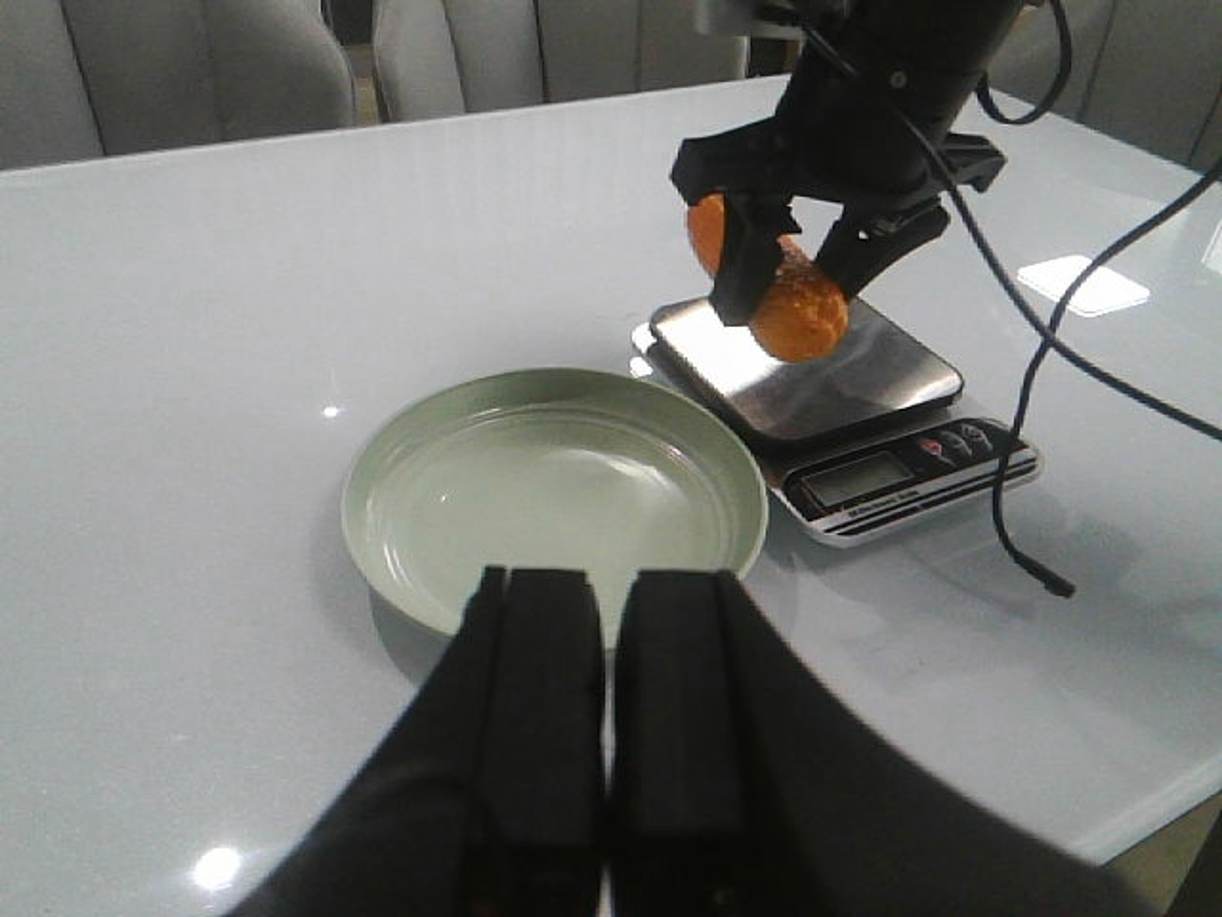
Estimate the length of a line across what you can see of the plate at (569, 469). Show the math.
True size ≈ 19.3 cm
Opposite edges: (345, 488), (764, 521)
Size in the image = √((764 − 345)² + (521 − 488)²) = 420 px
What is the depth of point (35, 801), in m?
0.336
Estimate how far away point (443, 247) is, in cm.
69.3
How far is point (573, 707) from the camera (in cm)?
8.7
